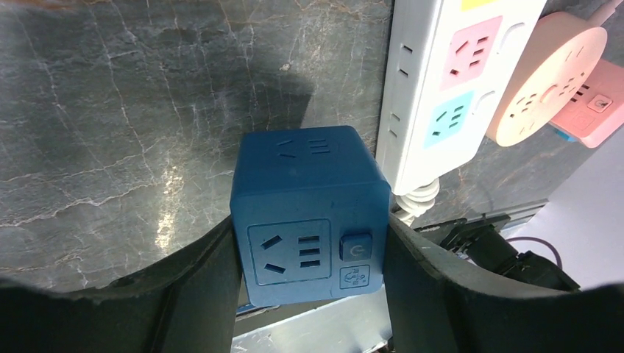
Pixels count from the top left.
Q1. If the wrist camera were aimed at the white power strip, which way should it pan to aim at the blue plug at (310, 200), left or right?
(1) right (2) left
A1. (2) left

Q2. A scanner reads this picture one horizontal line at a time, beginning with the bottom line. Which of the white power strip or the blue plug does it reach first?
(1) the blue plug (2) the white power strip
A2. (1) the blue plug

Q3. Suppose the arm on whichever side of the frame is closer handles the white power strip. Is that the left-side arm?
(1) no (2) yes
A3. (1) no

